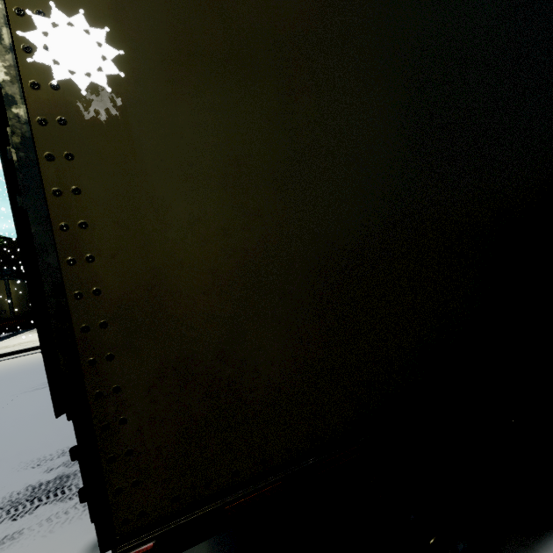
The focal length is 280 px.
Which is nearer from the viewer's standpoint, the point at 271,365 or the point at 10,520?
the point at 271,365

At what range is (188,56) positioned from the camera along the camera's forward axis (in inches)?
44.3

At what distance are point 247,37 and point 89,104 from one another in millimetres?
712

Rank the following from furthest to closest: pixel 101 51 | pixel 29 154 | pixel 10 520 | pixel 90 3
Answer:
pixel 10 520
pixel 90 3
pixel 29 154
pixel 101 51

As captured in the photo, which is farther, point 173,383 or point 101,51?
point 173,383

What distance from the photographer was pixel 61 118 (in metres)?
0.97

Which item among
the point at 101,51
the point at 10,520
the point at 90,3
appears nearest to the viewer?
the point at 101,51

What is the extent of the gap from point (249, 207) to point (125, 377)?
2.68ft

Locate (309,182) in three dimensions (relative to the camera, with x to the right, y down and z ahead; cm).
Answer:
(15, -44, 131)

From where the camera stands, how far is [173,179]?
1.10 meters

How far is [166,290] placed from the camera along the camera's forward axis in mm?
1084

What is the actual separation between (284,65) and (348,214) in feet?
2.41

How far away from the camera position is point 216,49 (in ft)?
3.82

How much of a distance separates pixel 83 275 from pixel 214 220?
1.66ft

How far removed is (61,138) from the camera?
97cm

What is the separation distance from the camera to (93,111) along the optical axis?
101 cm

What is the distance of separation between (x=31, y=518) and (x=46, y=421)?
2835mm

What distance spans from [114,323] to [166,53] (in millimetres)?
1057

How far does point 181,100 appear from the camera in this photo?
111 centimetres

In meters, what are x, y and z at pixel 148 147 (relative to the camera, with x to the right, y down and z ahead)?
(-0.48, -0.49, 1.07)

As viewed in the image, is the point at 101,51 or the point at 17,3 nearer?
the point at 101,51

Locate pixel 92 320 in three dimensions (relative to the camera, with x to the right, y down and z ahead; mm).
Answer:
(-652, 159, 998)

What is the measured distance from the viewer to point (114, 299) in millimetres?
1023
